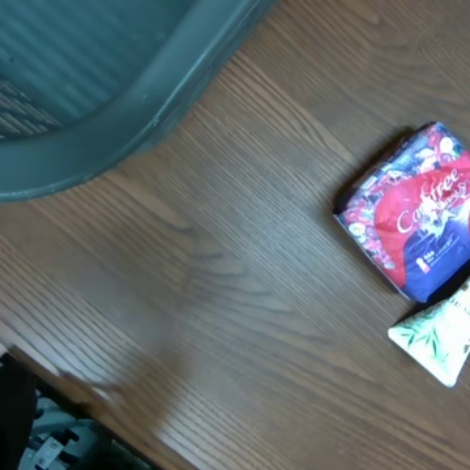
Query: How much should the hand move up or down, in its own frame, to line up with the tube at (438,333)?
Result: down: 18.8 centimeters
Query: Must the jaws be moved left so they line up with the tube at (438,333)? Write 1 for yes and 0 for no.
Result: 0
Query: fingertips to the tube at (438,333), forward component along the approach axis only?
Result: about 24.9 centimeters
